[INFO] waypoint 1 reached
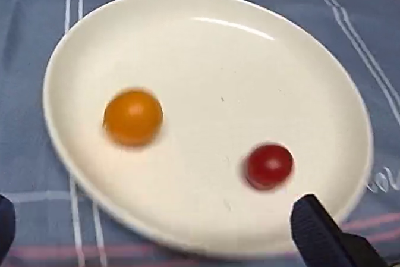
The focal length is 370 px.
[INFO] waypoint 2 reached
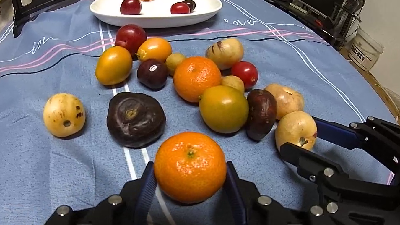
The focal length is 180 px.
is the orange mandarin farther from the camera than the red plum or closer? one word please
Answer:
Closer
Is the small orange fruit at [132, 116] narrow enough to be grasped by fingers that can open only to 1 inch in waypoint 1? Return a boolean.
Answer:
False
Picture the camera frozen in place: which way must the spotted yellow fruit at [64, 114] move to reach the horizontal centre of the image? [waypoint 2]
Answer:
Right
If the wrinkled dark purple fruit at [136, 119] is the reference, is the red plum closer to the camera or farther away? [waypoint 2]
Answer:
Farther
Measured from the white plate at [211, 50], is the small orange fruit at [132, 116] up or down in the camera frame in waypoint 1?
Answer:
Down
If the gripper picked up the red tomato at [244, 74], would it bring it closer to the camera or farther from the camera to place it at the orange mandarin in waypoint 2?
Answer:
Closer
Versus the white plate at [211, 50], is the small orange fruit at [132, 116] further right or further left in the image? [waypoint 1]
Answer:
Left
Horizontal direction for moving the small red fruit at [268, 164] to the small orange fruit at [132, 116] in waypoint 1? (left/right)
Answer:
Left
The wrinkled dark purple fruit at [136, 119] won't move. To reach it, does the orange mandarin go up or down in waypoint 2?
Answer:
Up
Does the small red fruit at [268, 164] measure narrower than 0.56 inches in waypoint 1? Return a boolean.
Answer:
False
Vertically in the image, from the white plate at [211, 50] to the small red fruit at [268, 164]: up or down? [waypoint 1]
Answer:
Down
